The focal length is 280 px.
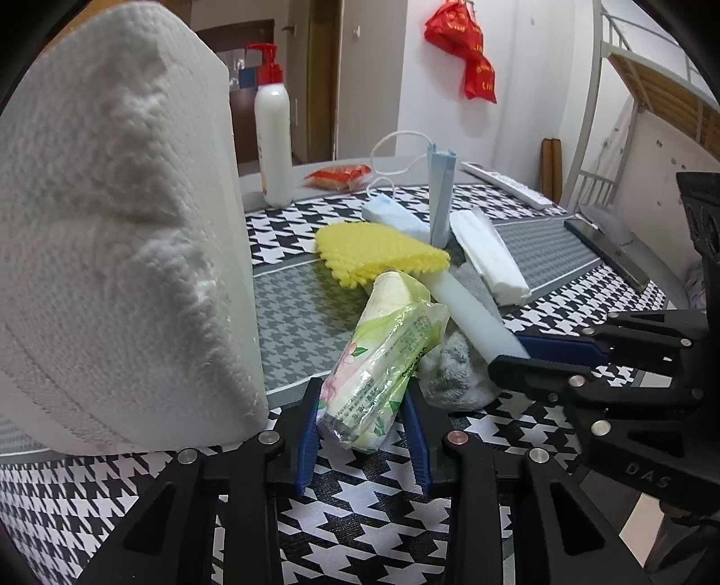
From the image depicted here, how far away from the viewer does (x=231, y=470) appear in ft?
0.20

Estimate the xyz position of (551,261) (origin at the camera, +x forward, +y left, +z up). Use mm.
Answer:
(251, -208, 57)

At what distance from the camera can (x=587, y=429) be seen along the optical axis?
6.7 centimetres

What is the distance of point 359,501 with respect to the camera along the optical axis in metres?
0.10

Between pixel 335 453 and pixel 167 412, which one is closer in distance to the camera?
pixel 167 412

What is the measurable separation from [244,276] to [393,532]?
0.15m

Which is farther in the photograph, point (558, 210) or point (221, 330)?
point (558, 210)

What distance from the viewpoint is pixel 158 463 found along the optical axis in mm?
100

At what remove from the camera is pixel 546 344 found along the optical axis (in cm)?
12.2

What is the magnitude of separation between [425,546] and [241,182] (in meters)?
0.46

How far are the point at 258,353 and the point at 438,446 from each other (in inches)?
3.98

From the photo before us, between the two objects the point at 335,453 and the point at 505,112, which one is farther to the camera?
the point at 505,112

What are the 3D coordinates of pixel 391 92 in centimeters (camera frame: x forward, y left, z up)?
(104.5, -14.4, 108.9)

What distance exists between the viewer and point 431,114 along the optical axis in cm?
112.2

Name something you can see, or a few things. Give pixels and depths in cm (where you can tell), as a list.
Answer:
- paper towel roll (121, 225)
- green tissue pack (382, 360): 10.3 cm

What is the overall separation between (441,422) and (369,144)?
1676 mm

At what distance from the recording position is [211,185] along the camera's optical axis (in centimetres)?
7.9

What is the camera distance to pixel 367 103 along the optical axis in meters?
1.26
